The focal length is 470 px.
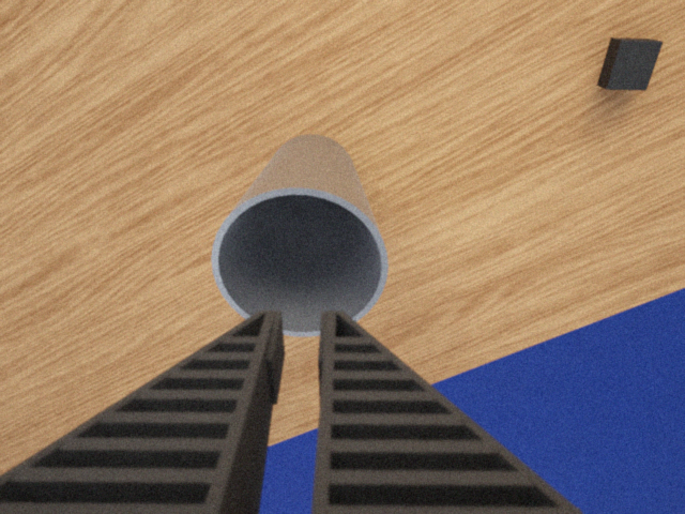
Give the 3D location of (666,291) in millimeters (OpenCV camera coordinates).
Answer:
(245, 26, 357)

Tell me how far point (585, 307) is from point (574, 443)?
6.112 feet

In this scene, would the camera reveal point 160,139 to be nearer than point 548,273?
Yes

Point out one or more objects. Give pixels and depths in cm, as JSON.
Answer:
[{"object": "block", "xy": [629, 63], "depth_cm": 26.1}, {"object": "cup", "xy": [302, 240], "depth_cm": 29.1}]

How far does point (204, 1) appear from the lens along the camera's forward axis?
255mm

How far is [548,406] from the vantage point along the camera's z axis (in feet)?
5.893

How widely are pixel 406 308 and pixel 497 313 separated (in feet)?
0.233

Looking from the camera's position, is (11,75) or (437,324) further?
(437,324)

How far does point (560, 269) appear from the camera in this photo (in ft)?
1.135

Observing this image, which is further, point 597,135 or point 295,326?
point 597,135

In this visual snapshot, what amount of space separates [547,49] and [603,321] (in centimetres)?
155.3

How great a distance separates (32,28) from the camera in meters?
0.262

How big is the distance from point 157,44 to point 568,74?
0.237m

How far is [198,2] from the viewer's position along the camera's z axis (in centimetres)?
25.5

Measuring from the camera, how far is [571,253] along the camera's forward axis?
13.34 inches

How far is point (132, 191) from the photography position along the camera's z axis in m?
0.312

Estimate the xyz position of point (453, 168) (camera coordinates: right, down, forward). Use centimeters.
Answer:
(7.2, -5.7, 30.5)

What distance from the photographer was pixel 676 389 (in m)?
1.751
